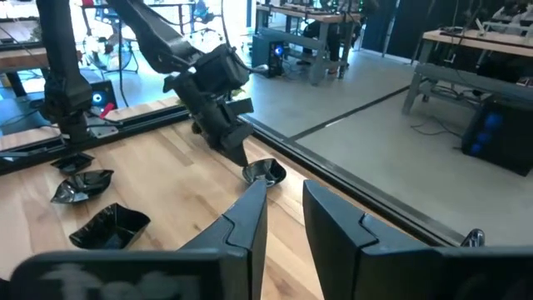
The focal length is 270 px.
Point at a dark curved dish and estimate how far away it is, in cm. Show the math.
Pixel: (263, 170)
Endpoints: (247, 182), (280, 165)
Size in pixels = sqrt((280 - 247)**2 + (182 - 165)**2) = 37 px
Actual size ~ 7.9 cm
Distance from the camera = focal length * actual size / size in pixels = 270 * 7.9 / 37 = 57.6 cm
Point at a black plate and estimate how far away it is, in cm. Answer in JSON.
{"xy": [86, 184], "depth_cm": 51.0}
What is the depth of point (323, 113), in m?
2.926
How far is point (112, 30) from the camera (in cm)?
366.8
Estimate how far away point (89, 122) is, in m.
0.680
